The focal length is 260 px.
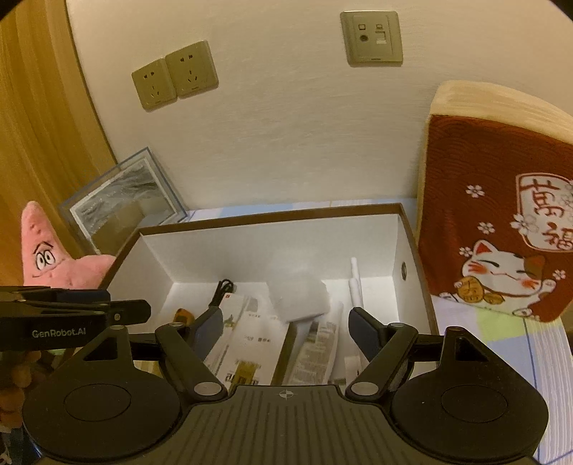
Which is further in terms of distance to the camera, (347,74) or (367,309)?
(347,74)

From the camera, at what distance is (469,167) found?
181 millimetres

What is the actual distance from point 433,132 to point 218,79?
34.6 centimetres

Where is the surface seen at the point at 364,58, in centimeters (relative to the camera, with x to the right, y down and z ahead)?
(11.4, -27.3, 30.5)

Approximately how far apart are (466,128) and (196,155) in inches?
17.65

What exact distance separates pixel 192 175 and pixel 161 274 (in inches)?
8.86

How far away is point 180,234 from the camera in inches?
12.73

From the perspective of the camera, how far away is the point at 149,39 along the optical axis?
0.315m

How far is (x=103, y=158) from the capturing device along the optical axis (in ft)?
1.516

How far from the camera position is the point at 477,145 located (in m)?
0.164

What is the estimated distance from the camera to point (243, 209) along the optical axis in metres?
0.522

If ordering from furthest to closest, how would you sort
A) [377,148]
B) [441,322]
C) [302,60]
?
[377,148] > [302,60] > [441,322]

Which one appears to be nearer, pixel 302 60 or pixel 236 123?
pixel 302 60

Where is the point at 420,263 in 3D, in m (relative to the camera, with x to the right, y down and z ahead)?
(0.113, 0.014, 0.204)

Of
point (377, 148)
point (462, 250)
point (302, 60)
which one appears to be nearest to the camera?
point (462, 250)

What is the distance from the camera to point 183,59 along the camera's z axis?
1.116 feet

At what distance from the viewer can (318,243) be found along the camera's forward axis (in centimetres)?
30.5

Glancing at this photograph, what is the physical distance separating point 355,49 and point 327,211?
0.842 feet

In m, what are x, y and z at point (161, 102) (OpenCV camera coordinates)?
(-0.228, -0.266, 0.401)

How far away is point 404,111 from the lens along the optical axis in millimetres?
348

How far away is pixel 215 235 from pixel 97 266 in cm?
21.8

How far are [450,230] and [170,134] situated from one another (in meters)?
0.485
